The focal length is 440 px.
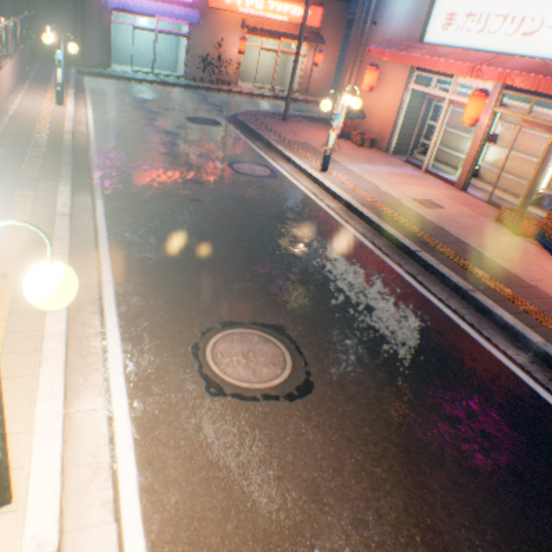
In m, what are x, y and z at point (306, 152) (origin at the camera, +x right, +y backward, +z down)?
(0.96, -14.33, -4.08)

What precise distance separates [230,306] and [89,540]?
3.40 meters

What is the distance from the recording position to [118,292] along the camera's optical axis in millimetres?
6009

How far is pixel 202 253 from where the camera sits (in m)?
7.45

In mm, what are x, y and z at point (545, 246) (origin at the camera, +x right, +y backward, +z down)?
(5955, -10242, -699)

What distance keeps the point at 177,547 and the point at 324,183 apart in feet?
31.6

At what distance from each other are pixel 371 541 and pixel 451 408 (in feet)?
6.95

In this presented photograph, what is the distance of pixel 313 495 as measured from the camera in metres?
4.05

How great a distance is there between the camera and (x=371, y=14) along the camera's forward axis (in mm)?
16343

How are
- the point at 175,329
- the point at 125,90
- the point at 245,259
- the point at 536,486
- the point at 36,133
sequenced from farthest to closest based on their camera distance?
the point at 125,90
the point at 36,133
the point at 245,259
the point at 175,329
the point at 536,486

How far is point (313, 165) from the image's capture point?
13.1 m

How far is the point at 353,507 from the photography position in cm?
405

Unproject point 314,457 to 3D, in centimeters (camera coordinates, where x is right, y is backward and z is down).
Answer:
(35, -440, 170)

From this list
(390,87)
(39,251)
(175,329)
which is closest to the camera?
(175,329)

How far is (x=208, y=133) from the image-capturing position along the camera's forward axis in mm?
15192

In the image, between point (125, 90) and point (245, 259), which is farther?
point (125, 90)

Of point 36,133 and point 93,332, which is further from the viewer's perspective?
point 36,133

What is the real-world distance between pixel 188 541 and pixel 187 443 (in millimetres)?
874

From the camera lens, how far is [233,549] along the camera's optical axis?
351 centimetres

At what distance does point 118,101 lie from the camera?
17.2m

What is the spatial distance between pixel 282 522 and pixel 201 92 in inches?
927

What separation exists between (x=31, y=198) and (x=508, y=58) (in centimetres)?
1188

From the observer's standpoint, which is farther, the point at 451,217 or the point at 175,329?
the point at 451,217
